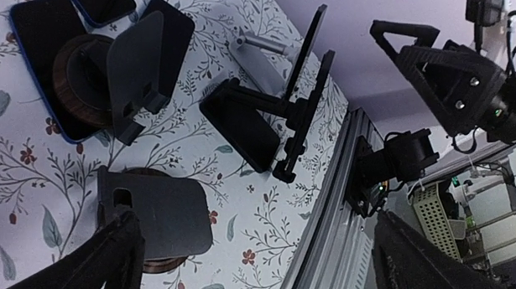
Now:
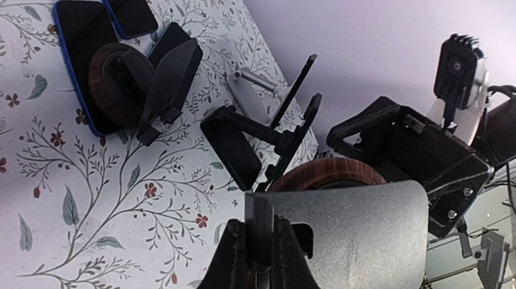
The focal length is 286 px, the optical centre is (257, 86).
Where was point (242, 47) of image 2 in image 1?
[246, 9]
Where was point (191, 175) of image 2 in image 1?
[193, 167]
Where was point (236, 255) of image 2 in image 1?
on the gripper
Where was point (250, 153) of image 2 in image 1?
[265, 128]
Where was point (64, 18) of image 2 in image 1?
[21, 23]
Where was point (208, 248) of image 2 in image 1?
[221, 247]
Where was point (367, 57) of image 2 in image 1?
[388, 0]
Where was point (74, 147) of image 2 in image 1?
[47, 162]
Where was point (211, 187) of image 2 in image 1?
[219, 176]
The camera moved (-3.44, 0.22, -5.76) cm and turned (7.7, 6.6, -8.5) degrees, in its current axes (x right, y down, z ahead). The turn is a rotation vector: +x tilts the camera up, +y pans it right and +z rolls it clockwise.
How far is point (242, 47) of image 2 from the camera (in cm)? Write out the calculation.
Same point in image 1: (246, 9)
Lens distortion: small
Corrected for the turn = (246, 9) rotated by (-7.7, -6.6, 8.5) degrees = (222, 45)
Parallax in x = 222 − 242 = -20 px
Pixels from centre = 222 − 257 = -35 px
Depth = (focal length × move right − pixels from centre × move ahead) / parallax = (286 × (-3.44) − (-35) × (-5.76)) / (-20) = (-983.84 − 201.6) / (-20) = -1185.44 / (-20) = 59.3 cm
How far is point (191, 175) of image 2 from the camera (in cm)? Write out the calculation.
Same point in image 1: (193, 167)
Lens distortion: small
Corrected for the turn = (193, 167) rotated by (-7.7, -6.6, 8.5) degrees = (138, 200)
Parallax in x = 138 − 191 = -53 px
Pixels from centre = 138 − 257 = -119 px
Depth = (focal length × move right − pixels from centre × move ahead) / parallax = (286 × (-3.44) − (-119) × (-5.76)) / (-53) = (-983.84 − 685.44) / (-53) = -1669.28 / (-53) = 31.5 cm
